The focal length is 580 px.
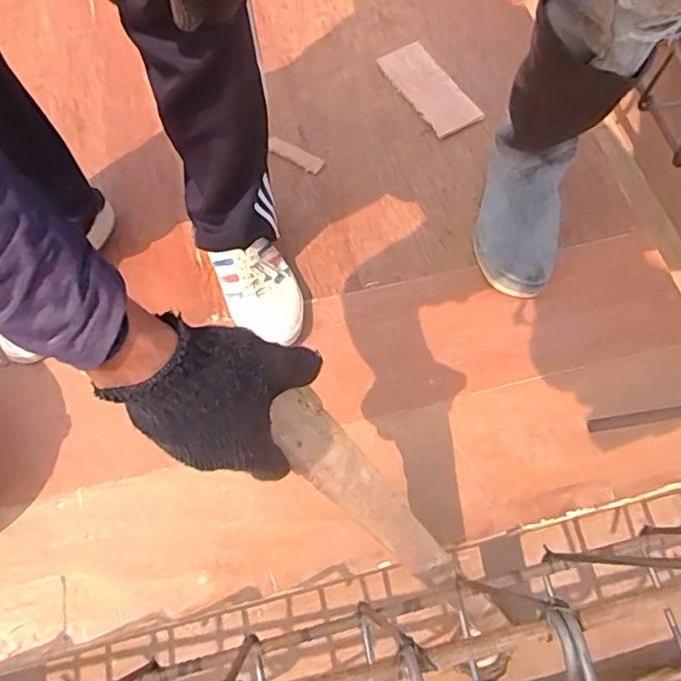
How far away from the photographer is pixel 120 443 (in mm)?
684

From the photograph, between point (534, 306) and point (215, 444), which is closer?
point (215, 444)

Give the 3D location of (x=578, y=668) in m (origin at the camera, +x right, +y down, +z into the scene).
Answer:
(0.140, 0.193, 0.348)

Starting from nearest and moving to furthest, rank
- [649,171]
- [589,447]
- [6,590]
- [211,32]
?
[211,32] < [6,590] < [589,447] < [649,171]

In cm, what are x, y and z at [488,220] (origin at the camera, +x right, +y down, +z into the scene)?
(20.2, -16.4, 80.2)

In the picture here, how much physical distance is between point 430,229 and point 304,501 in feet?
1.395

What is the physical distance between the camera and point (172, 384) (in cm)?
31.5

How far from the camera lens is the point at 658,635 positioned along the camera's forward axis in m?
0.814

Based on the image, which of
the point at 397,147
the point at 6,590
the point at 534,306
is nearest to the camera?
the point at 6,590

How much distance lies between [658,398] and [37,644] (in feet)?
2.496

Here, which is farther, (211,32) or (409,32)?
(409,32)

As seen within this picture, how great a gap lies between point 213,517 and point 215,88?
45.6cm

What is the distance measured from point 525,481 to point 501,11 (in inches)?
32.52

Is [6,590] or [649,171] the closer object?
[6,590]

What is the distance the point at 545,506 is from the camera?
0.687 m

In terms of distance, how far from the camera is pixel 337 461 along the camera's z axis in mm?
466

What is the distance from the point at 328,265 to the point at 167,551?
0.415 meters

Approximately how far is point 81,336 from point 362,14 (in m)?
0.947

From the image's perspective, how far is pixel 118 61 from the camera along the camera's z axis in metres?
0.955

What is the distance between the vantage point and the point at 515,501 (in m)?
0.686

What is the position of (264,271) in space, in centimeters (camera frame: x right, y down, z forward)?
(-9.7, -8.8, 73.5)

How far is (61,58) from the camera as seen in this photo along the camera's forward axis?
3.104 ft

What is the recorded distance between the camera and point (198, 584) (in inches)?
24.85
